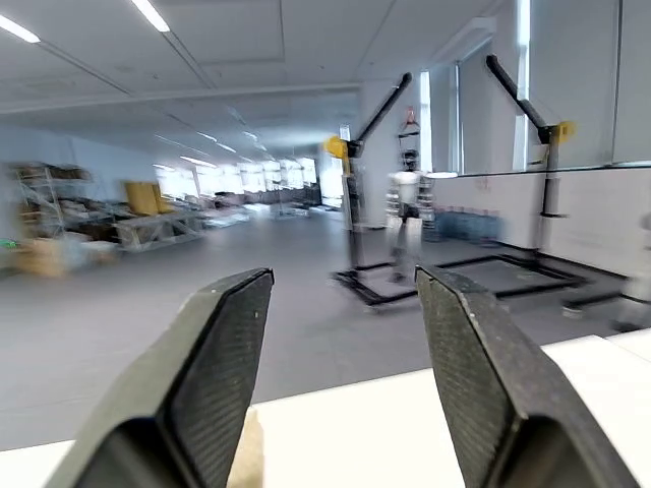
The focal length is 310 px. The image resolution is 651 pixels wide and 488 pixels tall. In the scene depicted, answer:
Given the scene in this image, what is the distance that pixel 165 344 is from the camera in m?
0.061

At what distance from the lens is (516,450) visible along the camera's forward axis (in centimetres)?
5.3

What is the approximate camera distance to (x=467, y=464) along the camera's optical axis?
0.066 meters

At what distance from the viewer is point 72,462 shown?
1.75 inches

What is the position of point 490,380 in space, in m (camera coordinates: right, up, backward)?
(0.028, -0.022, -0.057)

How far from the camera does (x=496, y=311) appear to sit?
6.7 centimetres

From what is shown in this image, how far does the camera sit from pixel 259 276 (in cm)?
9.1

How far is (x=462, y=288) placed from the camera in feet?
0.242

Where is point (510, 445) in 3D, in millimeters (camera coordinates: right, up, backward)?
(29, -32, -52)

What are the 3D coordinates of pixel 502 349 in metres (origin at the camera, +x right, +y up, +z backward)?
(0.032, -0.017, -0.059)

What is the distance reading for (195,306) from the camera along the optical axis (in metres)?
0.069

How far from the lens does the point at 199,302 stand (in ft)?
0.230
